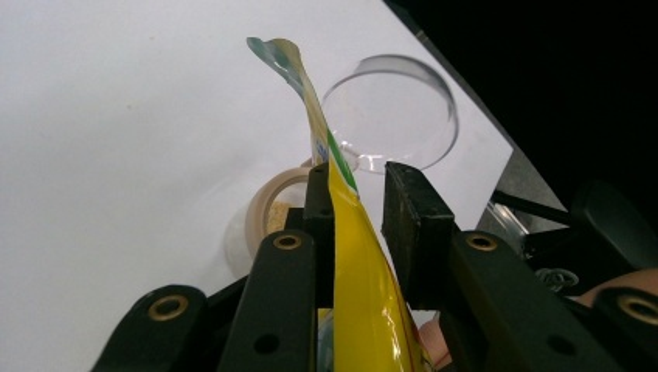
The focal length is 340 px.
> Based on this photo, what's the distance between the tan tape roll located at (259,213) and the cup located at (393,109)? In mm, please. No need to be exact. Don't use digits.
one hundred millimetres
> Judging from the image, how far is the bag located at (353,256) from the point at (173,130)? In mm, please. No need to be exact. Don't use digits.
two hundred fifty millimetres
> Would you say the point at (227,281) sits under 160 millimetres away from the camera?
no
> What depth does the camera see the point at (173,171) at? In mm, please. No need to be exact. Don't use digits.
two hundred seventy-three millimetres
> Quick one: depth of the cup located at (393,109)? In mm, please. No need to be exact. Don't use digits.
one hundred ninety-five millimetres
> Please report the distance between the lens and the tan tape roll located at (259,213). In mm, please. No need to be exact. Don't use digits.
two hundred two millimetres
